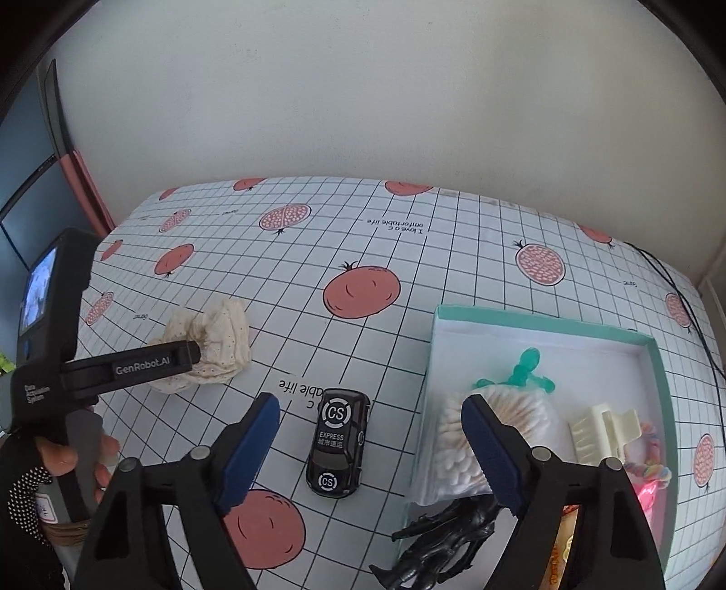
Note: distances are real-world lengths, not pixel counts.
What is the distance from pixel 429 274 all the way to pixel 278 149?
40.8 centimetres

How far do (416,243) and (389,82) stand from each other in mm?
266

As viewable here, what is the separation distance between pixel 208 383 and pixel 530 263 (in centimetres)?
33.5

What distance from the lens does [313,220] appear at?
330mm

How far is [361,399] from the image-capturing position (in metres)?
0.170

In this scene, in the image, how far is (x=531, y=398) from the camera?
0.441 ft

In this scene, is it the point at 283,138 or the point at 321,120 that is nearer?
the point at 321,120

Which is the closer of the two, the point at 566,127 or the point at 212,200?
the point at 566,127

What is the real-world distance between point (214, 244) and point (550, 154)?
1.638 feet

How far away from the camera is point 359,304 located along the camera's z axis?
0.244 metres

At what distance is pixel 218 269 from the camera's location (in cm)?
29.3

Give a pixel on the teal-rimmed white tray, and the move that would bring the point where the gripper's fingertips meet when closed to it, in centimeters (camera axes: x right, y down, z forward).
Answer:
(536, 317), offset (12.7, -3.8, 5.6)

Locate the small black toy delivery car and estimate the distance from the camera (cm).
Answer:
(336, 444), 14.8 cm

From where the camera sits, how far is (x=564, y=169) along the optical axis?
29.7 cm

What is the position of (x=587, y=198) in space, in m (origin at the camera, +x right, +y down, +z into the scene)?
(0.349, -0.193, 0.310)

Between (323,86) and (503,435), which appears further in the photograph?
(323,86)

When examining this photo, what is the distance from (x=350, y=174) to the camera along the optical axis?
1.464 ft

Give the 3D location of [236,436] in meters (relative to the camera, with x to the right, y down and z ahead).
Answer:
(-0.041, 0.036, 0.075)

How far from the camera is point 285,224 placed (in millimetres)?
333

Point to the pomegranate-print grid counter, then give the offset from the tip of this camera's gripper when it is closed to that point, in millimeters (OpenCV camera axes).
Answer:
(408,253), offset (40, -104, 148)

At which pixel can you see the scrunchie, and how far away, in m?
[208,345], 0.197 m
